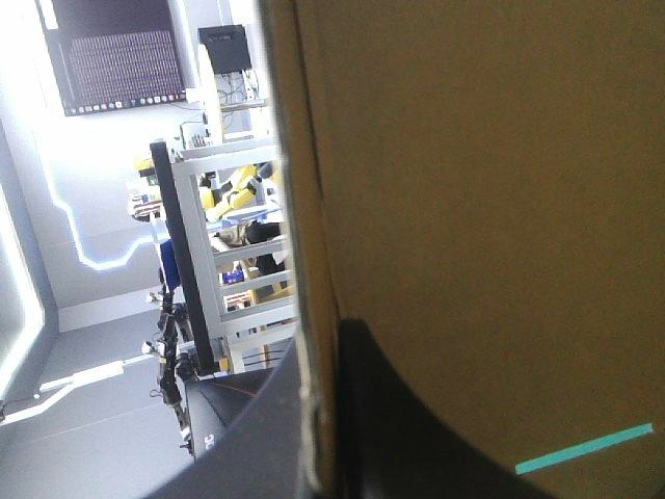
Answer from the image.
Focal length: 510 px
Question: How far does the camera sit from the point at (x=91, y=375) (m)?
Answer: 2.12

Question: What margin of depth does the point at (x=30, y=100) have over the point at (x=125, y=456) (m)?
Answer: 1.30

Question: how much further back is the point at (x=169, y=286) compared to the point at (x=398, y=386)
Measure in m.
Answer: 2.07

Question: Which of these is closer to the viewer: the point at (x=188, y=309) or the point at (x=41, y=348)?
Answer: point at (x=188, y=309)

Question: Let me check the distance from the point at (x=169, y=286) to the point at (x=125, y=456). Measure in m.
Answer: 1.75

